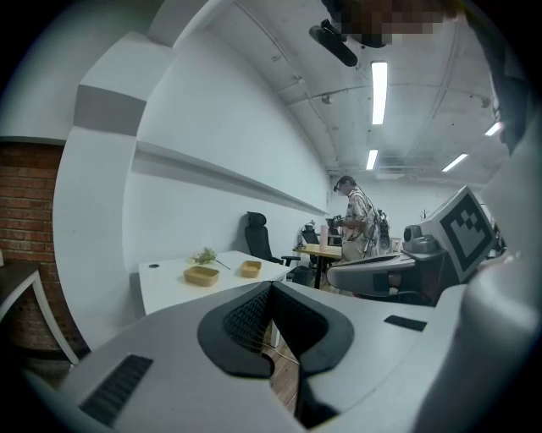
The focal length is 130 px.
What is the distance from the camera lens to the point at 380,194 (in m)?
3.69

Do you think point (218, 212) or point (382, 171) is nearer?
point (218, 212)

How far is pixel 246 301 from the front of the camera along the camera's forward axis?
2.89 inches

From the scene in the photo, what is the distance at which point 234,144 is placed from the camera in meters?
1.05

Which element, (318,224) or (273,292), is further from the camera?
(318,224)

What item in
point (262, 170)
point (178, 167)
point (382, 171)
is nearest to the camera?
point (178, 167)

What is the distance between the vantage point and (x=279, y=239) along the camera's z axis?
202.8 centimetres

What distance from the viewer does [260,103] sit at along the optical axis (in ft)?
4.24

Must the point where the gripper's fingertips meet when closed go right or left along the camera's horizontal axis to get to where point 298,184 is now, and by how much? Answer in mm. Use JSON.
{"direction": "right", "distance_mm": 510}

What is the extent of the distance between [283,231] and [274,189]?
78.7cm

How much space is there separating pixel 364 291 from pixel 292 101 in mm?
2673

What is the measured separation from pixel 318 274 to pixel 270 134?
79.57 inches

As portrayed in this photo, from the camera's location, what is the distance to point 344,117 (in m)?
2.07

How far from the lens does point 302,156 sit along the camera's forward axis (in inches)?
93.83

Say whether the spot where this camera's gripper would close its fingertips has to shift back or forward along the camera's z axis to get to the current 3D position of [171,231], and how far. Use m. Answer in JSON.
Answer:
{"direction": "forward", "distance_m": 0.698}

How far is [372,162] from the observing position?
2800mm

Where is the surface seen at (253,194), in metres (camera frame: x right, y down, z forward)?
(-0.190, -0.286, 1.512)

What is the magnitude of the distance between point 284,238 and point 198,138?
1836 millimetres

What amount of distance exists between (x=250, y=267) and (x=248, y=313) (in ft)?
2.56

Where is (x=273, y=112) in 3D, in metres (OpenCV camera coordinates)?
(0.066, -1.524, 1.544)

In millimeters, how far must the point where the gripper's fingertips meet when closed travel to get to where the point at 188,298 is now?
501

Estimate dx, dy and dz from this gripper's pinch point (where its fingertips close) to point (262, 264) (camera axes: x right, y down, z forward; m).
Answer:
(-0.055, 0.287, 0.790)

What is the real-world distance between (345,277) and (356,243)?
1.36m

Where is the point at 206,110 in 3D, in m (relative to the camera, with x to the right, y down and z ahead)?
(-0.500, -0.855, 0.773)

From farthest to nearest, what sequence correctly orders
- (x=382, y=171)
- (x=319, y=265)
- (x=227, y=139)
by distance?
(x=382, y=171) > (x=319, y=265) > (x=227, y=139)

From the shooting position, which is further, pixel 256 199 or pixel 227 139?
pixel 256 199

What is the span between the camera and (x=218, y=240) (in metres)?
1.15
